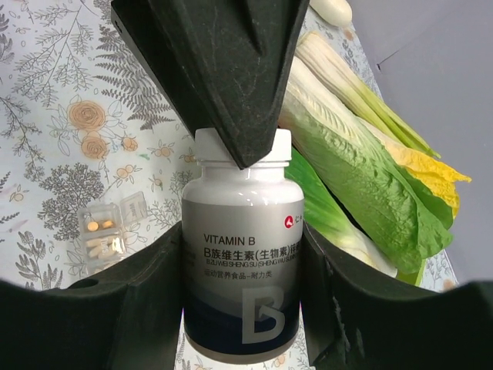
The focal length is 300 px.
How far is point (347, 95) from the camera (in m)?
0.43
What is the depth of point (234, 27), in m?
0.09
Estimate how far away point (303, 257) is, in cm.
12.9
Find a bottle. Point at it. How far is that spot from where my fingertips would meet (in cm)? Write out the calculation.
Where the fingertips would meet: at (243, 227), depth ≈ 14.9 cm
Bottle: at (242, 215), depth ≈ 10.3 cm
Forward = object depth − fingertip depth = 10.3 − 14.9 = -4.6 cm
Right of the fingertips ≈ 0.0 cm
Down from the fingertips ≈ -1.0 cm
Total distance = √(forward² + right² + down²) = √((-4.6)² + 0.0² + (-1.0)²) = 4.7 cm
